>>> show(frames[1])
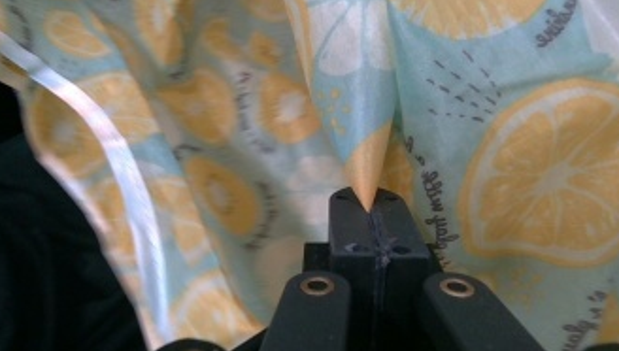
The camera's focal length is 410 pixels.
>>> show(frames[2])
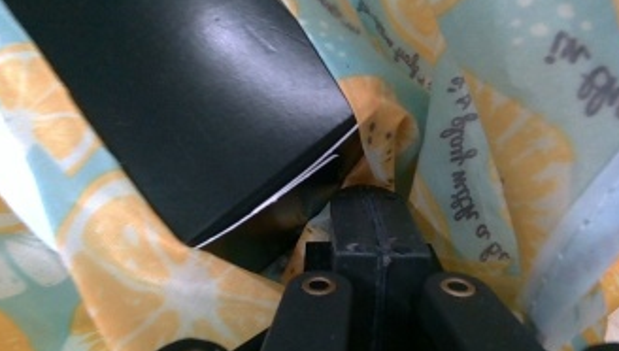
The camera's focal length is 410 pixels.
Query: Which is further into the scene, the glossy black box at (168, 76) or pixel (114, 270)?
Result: The glossy black box at (168, 76) is further.
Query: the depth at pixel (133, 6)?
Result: About 4.7 inches from the camera.
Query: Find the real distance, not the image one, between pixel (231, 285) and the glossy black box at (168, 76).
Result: Straight line: 2.4 inches.
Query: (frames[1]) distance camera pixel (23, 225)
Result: Approximately 13.4 inches.
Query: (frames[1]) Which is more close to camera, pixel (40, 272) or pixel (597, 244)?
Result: Pixel (597, 244) is nearer the lens.
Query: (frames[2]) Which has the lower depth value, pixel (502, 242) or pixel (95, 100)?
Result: Looks like pixel (502, 242).
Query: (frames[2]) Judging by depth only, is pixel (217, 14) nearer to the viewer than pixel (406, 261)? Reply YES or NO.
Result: NO
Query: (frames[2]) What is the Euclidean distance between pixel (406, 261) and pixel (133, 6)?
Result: The distance is about 4.1 inches.
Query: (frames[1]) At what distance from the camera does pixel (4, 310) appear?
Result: About 10.8 inches.
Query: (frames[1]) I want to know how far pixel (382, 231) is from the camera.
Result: I'd say 3.3 inches.
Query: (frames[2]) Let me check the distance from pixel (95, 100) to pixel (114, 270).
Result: I get 2.1 inches.
